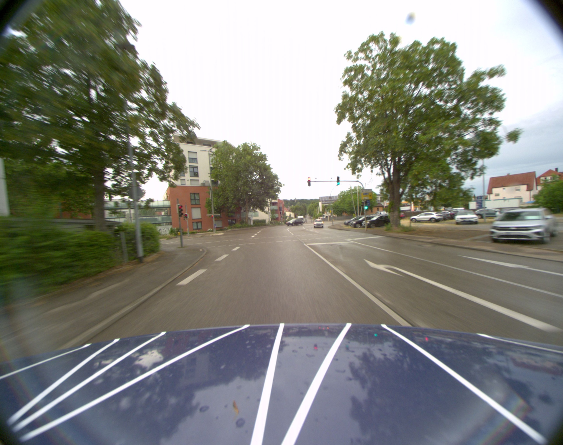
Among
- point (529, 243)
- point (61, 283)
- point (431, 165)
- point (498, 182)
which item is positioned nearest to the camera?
point (61, 283)

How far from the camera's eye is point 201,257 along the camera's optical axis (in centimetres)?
947

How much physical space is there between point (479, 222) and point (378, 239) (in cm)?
1869

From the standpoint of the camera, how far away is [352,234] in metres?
18.8

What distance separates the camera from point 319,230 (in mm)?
27516

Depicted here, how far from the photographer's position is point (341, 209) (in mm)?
61047

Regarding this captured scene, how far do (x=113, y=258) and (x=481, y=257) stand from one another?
1342 cm

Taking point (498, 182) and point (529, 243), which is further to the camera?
point (498, 182)

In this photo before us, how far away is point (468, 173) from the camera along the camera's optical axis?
15.6 m

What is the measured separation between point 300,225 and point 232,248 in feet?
96.7

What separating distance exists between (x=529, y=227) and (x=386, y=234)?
26.4ft

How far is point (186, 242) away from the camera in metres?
18.6

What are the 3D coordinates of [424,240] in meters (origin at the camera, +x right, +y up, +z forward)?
(8.89, -0.98, 12.40)

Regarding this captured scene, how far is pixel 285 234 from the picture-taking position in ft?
73.9

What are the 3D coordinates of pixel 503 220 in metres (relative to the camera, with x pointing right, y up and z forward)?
(11.86, 0.23, 10.63)

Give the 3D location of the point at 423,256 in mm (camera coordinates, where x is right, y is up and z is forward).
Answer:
(5844, -1296, 8176)

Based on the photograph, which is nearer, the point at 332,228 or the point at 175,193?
the point at 332,228

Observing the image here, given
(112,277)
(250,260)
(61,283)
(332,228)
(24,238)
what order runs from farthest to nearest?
(332,228), (250,260), (112,277), (61,283), (24,238)

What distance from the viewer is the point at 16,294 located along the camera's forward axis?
3989 millimetres

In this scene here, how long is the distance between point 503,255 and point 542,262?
114 centimetres

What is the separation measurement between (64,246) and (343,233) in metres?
20.3

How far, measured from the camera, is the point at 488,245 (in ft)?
30.4

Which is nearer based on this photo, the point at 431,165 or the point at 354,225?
the point at 431,165
